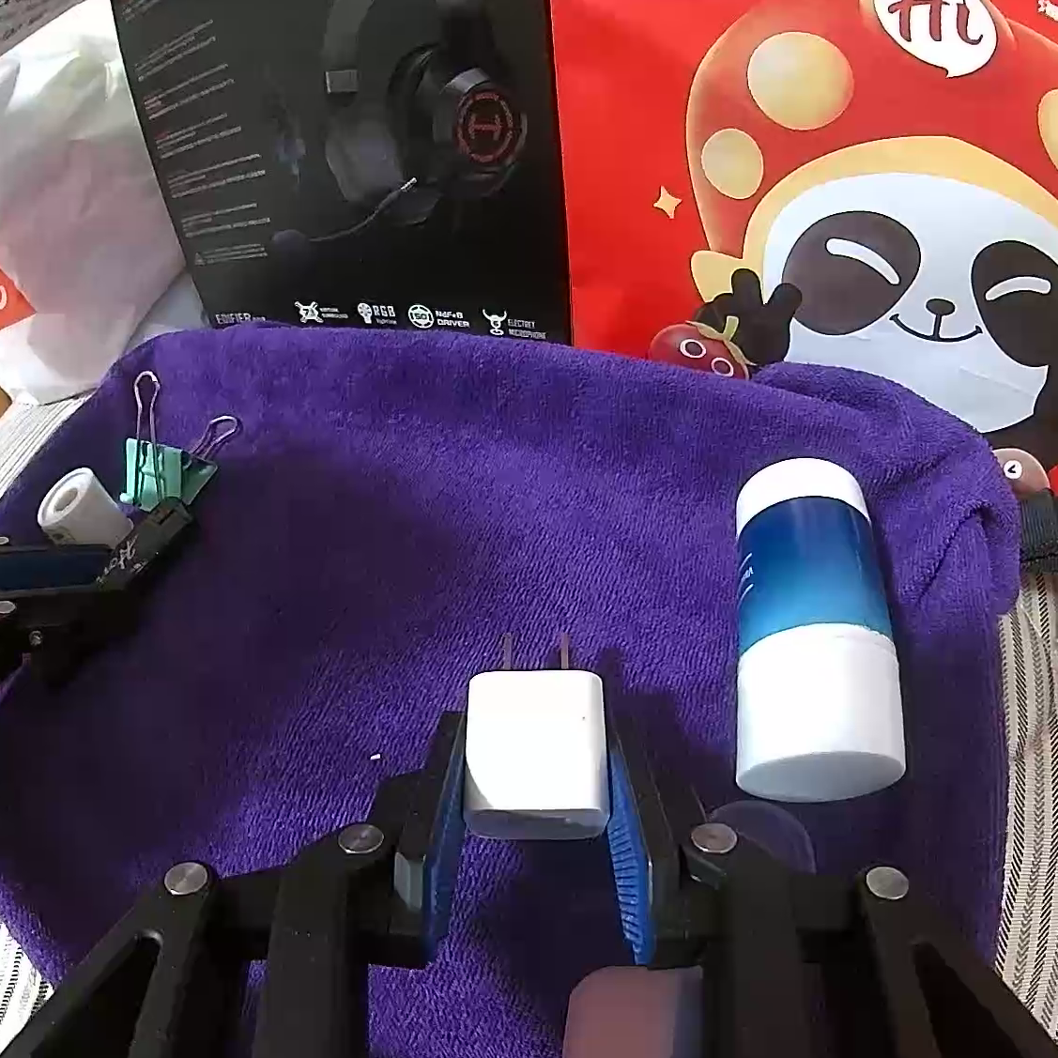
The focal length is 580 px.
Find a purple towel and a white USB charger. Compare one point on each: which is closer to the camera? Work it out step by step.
Purple towel: pixel (407, 500), depth ≈ 17.5 cm
White USB charger: pixel (537, 733), depth ≈ 10.5 cm
Compare the depths: 10.5 < 17.5
Answer: white USB charger
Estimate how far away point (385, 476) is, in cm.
18.1
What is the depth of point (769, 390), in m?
0.144
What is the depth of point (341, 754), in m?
0.129
